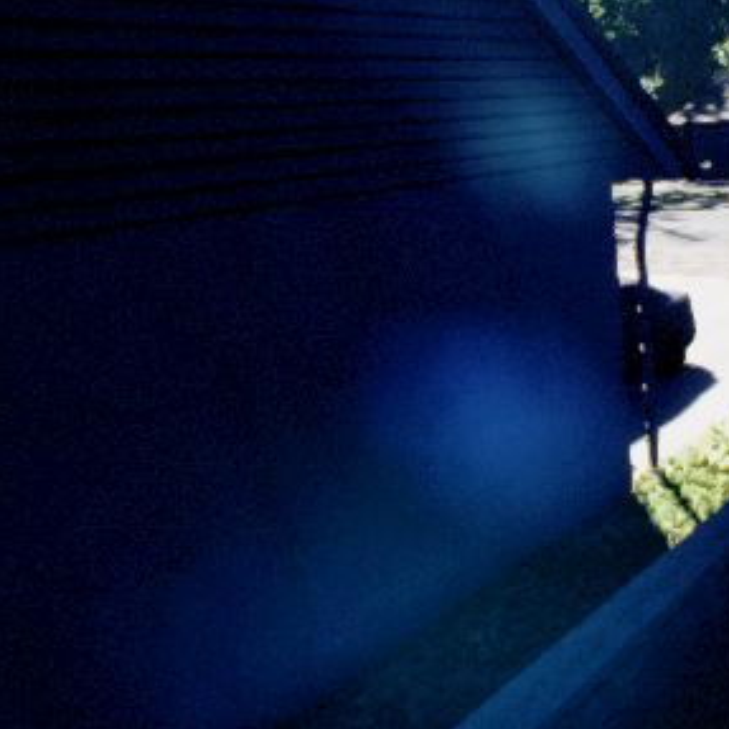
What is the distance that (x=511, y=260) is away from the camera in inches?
273

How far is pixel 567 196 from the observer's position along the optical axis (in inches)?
287

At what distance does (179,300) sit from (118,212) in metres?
0.63

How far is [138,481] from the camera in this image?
521 cm

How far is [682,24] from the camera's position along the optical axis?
202ft

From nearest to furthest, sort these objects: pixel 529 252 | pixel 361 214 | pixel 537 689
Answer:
pixel 537 689 < pixel 361 214 < pixel 529 252

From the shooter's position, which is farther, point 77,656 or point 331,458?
point 331,458

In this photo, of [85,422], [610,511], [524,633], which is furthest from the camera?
[610,511]

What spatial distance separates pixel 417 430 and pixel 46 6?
378 cm

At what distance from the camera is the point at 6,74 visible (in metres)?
4.43

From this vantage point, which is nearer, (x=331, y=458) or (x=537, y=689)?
(x=537, y=689)

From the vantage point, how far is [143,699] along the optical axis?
17.9 ft

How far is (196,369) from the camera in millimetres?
5318

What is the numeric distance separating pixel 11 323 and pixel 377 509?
2882 mm

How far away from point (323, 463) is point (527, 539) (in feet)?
8.19

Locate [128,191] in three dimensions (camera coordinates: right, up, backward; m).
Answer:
(-1.30, 1.01, -4.89)

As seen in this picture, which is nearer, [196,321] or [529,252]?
[196,321]

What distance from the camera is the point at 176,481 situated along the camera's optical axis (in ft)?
17.6

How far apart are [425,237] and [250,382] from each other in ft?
5.80

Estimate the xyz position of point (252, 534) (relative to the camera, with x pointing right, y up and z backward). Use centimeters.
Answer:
(-67, -107, -574)

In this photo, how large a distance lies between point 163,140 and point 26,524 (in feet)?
7.27

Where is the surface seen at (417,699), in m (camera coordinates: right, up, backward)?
(0.44, -2.32, -6.08)

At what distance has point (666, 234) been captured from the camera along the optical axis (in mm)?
25384
